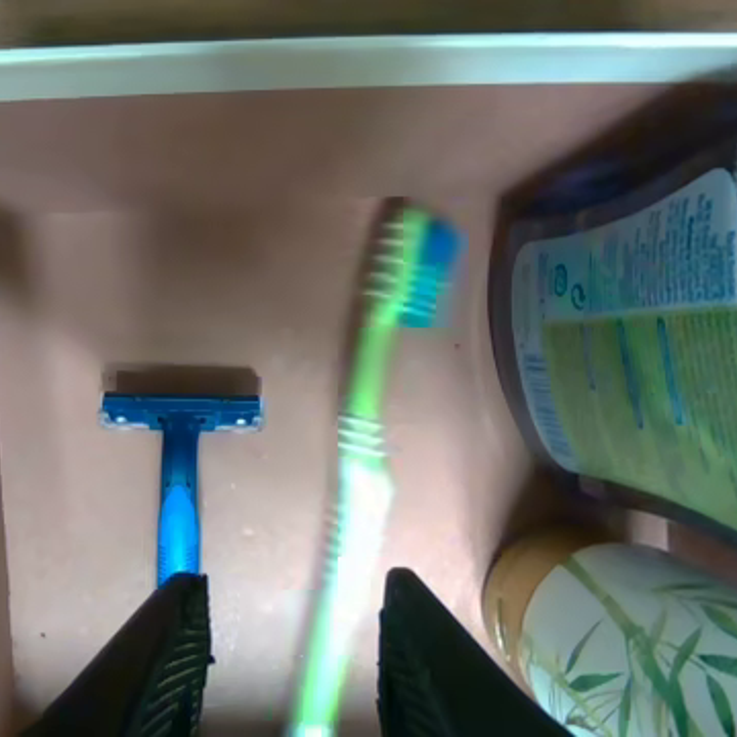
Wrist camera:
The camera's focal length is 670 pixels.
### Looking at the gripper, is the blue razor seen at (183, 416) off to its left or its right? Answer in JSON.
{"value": "left"}

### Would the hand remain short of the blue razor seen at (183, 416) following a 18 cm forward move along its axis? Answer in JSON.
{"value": false}

